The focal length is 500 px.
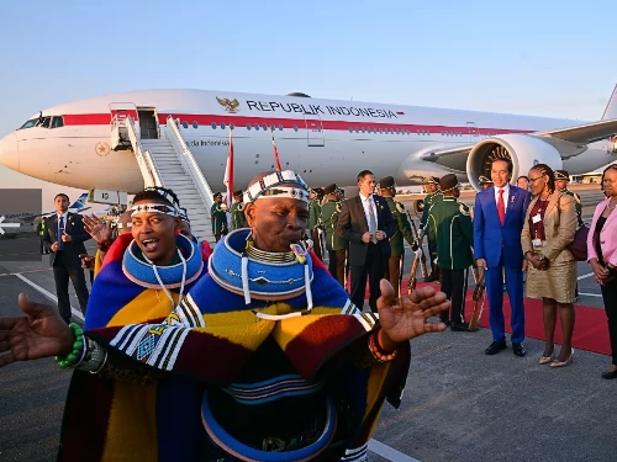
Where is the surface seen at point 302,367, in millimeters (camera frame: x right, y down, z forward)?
(-17, 445, 1617)

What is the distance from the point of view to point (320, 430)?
179 centimetres

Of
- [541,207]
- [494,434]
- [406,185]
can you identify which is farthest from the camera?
[406,185]

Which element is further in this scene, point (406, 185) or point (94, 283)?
point (406, 185)

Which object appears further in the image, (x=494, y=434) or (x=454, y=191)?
(x=454, y=191)

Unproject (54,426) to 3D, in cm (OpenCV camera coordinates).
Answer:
(-185, 143, 372)

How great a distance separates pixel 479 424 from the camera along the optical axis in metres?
3.40

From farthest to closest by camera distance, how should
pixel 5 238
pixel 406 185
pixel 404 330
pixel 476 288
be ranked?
pixel 5 238 > pixel 406 185 > pixel 476 288 > pixel 404 330

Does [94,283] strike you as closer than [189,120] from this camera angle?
Yes

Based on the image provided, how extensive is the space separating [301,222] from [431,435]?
7.05 ft

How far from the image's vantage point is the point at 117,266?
8.94 feet

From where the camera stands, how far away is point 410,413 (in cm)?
366

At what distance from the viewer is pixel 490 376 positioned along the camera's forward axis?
427 centimetres

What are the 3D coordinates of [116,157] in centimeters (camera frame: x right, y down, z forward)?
(-501, -194, 1325)

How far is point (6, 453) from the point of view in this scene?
335 cm

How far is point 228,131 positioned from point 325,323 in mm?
12959

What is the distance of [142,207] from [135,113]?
11537 millimetres

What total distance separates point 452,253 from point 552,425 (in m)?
2.74

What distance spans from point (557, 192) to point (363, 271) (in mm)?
2507

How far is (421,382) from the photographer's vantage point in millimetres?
4217

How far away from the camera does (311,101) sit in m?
16.1

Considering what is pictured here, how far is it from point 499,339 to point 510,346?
266 mm

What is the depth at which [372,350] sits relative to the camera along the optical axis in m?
1.61
